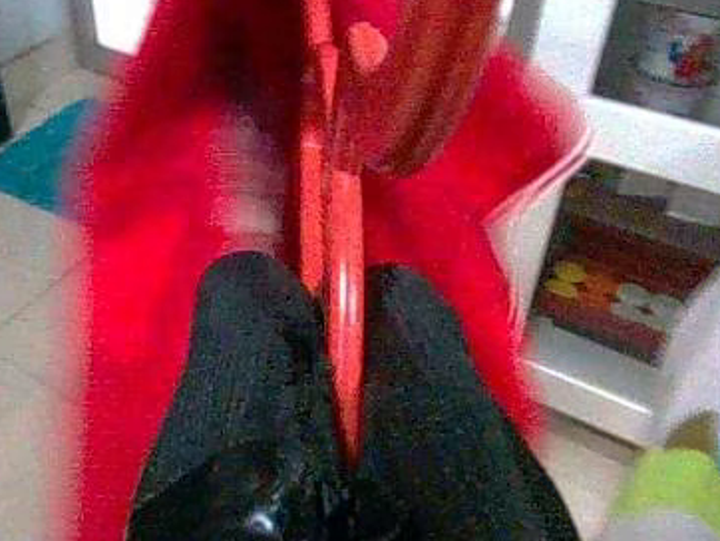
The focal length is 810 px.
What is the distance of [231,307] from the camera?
8.0 cm

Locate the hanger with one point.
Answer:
(339, 205)

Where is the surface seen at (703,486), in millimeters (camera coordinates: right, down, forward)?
(170, 107, 437)

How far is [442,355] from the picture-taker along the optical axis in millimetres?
76

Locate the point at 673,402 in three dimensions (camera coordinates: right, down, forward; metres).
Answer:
(0.156, 0.066, 0.434)

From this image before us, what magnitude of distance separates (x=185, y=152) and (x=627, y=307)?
0.951 meters

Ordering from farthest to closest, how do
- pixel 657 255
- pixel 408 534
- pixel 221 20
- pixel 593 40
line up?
pixel 657 255, pixel 593 40, pixel 221 20, pixel 408 534

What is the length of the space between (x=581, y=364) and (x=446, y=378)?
96.5 centimetres

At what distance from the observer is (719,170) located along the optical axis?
764 mm

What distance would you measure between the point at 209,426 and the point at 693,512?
1.435 ft

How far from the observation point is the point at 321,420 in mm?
67

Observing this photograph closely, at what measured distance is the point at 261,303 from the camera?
79mm

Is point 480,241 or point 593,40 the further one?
point 593,40

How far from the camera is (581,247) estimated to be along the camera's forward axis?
1083mm

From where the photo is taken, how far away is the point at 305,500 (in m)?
0.061

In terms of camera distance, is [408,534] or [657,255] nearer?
[408,534]

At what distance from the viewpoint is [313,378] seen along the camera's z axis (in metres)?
0.071

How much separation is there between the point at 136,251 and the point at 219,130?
0.092ft
